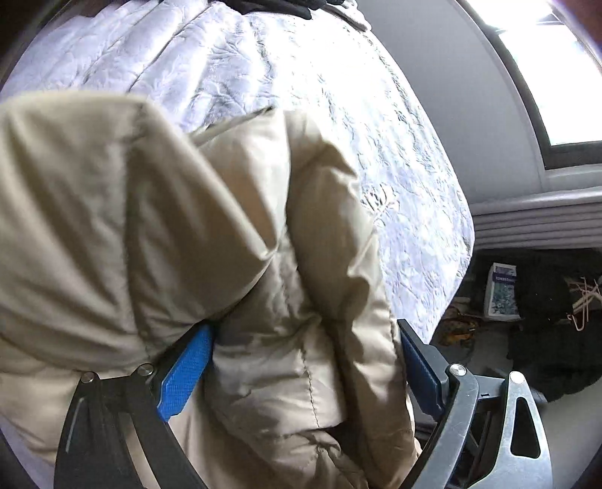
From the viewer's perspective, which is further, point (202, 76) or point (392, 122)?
point (392, 122)

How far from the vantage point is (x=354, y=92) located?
29.7 centimetres

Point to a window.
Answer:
(546, 68)

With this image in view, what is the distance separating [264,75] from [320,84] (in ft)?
0.291

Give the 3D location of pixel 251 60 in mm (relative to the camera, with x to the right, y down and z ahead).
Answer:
(-58, -219, 186)

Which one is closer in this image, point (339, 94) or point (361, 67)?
point (339, 94)

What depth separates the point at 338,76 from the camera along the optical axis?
10.93 inches

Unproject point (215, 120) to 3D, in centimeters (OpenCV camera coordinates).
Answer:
(-7.6, -11.8, 16.6)

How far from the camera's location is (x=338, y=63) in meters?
0.294

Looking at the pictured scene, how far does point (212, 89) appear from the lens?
0.528ft

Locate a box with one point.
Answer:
(500, 297)

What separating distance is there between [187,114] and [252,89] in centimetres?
7.5

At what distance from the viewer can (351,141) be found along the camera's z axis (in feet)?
0.889

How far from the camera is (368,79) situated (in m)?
0.335

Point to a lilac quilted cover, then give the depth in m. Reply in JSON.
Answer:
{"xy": [301, 94], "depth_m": 0.224}

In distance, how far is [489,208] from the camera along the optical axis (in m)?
0.778

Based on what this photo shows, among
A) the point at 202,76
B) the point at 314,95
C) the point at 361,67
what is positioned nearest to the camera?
the point at 202,76

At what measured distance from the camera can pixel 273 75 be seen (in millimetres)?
201

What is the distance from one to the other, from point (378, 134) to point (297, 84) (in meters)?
0.156

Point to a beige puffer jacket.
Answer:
(158, 226)

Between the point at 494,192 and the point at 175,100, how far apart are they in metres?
1.151
